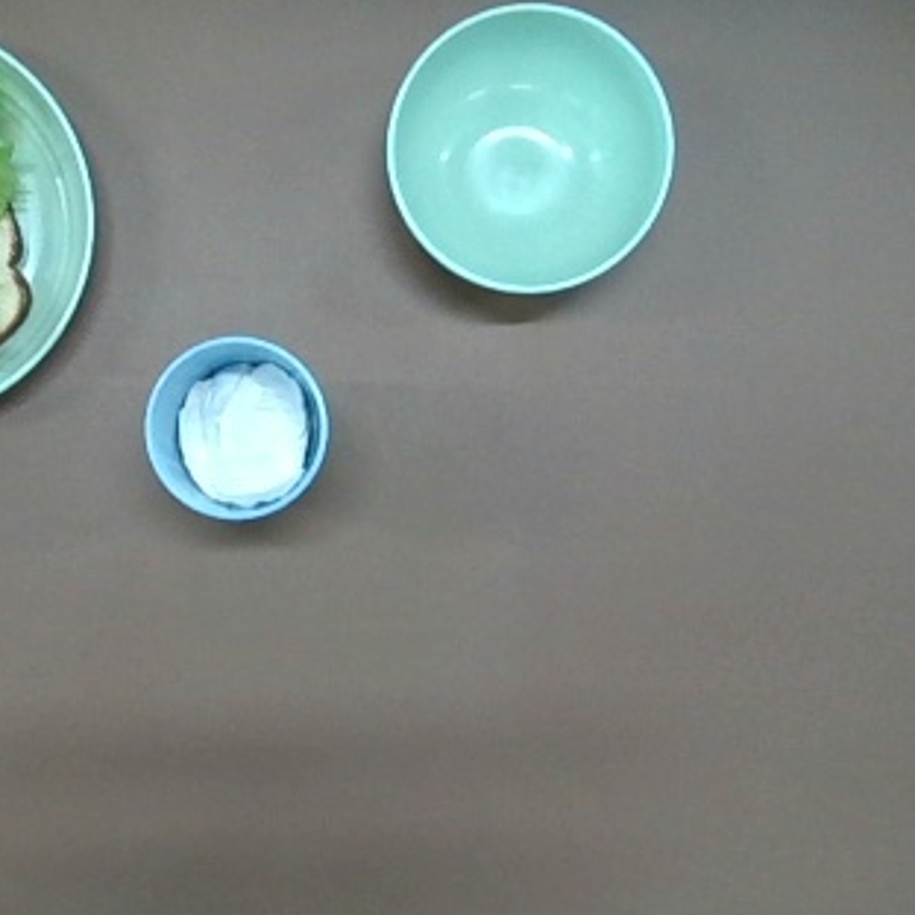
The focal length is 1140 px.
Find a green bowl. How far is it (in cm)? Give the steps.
Position in the image: (529, 121)
Opposite edges: (530, 4), (530, 291)
Size in pixels = 291 − 4 = 287 px
Actual size ≈ 13.2 cm
Depth = focal length × actual size ÷ size in pixels = 1140 × 13.2 ÷ 287 = 52.4 cm
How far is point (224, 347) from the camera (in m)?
0.54
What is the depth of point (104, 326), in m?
0.59
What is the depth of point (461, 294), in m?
0.59
